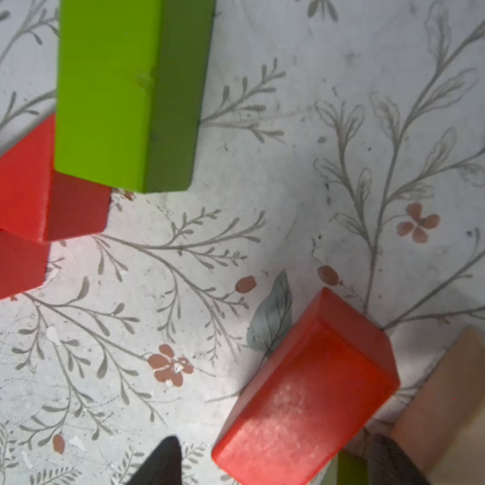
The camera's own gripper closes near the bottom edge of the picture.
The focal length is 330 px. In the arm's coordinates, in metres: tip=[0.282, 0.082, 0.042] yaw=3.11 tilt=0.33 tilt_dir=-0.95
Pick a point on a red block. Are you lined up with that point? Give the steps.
Red block: pixel (36, 202)
Spot straight below the gripper: (287, 439)
Gap right in the picture: about -0.081 m
Gap up in the picture: about 0.065 m
Picture right, in the arm's axes = (cos(yaw), sin(yaw)) = (cos(3.11), sin(3.11)) = (-1.000, 0.032)
Picture up, in the arm's axes = (-sin(yaw), cos(yaw)) = (-0.032, -1.000)
Move = gap right * picture right + gap up * picture up = -0.081 * (-1.000, 0.032) + 0.065 * (-0.032, -1.000) = (0.079, -0.068) m
New position = tip + move = (0.282, 0.082) + (0.079, -0.068) = (0.361, 0.014) m
Distance to move = sqrt(0.079^2 + (-0.068)^2) = 0.104 m
Lined up (within 0.02 m)? 0.104 >= 0.02, so no
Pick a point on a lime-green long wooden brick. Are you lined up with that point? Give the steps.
Lime-green long wooden brick: pixel (134, 27)
Spot straight below the gripper: (287, 439)
Gap right in the picture: about -0.041 m
Gap up in the picture: about 0.108 m
Picture right, in the arm's axes = (cos(yaw), sin(yaw)) = (cos(3.11), sin(3.11)) = (-1.000, 0.032)
Picture up, in the arm's axes = (-sin(yaw), cos(yaw)) = (-0.032, -1.000)
Move = gap right * picture right + gap up * picture up = -0.041 * (-1.000, 0.032) + 0.108 * (-0.032, -1.000) = (0.038, -0.109) m
New position = tip + move = (0.282, 0.082) + (0.038, -0.109) = (0.320, -0.027) m
Distance to move = sqrt(0.038^2 + (-0.109)^2) = 0.115 m
Lined up (within 0.02 m)? 0.115 >= 0.02, so no
